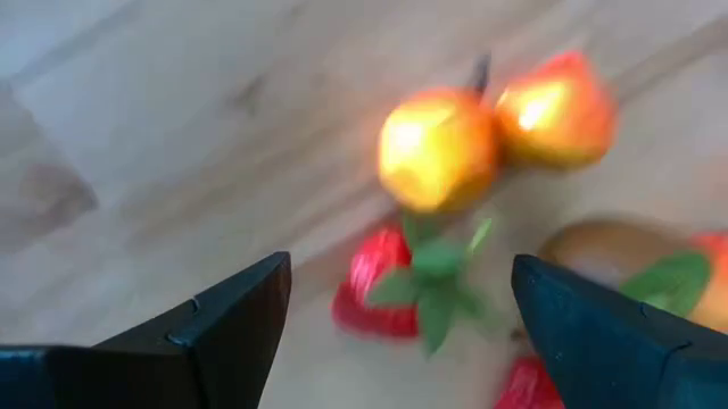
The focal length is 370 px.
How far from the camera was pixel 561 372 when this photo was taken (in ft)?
0.27

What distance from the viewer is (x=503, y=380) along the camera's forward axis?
0.454 ft

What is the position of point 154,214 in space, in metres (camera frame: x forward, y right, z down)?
(0.102, -0.059, 0.002)

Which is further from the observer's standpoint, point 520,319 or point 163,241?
point 520,319

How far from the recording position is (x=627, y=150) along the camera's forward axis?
129 millimetres

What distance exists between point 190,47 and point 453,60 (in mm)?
74

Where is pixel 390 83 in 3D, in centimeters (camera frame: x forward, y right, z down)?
(10.8, 0.7, -3.6)

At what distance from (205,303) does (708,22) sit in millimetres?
178

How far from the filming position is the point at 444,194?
3.62 inches

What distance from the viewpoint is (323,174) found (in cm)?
11.0

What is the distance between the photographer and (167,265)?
0.11 meters

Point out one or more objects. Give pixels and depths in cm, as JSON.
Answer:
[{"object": "strawberry", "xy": [385, 291], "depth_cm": 9.4}]

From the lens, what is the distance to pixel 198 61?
97mm

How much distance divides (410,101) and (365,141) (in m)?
0.02

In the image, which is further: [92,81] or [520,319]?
[520,319]

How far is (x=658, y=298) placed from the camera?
0.10 metres

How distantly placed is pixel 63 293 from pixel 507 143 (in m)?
0.13

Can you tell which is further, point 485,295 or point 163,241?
point 485,295
